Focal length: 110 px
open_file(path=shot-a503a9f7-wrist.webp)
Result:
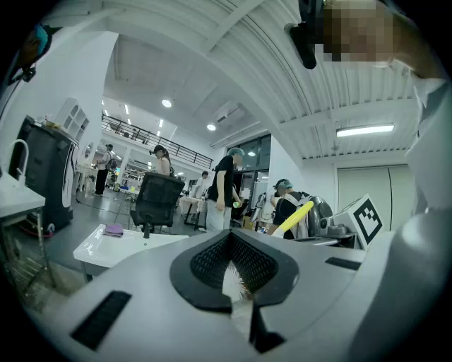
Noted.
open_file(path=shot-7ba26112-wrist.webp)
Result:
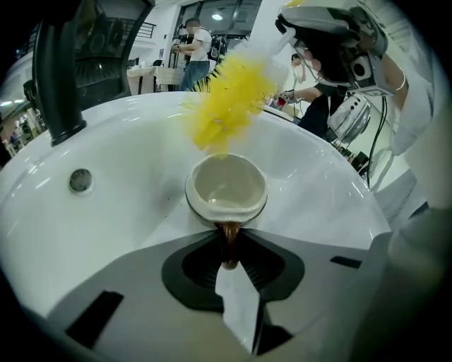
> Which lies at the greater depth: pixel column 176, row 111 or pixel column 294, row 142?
pixel column 294, row 142
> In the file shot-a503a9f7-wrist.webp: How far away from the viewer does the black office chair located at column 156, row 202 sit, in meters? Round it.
1.1
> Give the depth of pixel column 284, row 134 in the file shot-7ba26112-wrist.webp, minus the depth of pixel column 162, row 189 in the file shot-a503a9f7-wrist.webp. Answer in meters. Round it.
-0.9
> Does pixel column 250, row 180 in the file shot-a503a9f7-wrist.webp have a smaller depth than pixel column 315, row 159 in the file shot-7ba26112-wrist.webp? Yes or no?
no
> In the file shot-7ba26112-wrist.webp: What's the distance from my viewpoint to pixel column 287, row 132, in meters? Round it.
0.2
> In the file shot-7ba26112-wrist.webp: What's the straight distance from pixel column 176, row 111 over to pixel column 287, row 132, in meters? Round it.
0.2
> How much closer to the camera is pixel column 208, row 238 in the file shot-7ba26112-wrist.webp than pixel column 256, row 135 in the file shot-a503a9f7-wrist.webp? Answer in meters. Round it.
5.2
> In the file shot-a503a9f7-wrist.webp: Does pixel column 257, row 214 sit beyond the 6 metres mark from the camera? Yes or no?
no
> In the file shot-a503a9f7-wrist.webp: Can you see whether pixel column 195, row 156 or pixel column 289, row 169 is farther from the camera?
pixel column 195, row 156
